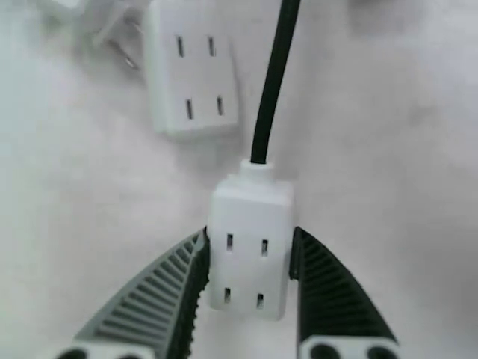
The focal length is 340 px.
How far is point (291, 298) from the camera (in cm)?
15.2
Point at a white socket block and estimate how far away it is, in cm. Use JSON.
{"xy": [250, 210], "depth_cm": 10.7}
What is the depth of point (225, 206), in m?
0.108
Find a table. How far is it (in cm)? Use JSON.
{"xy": [388, 112], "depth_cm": 13.4}
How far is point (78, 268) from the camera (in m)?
0.170
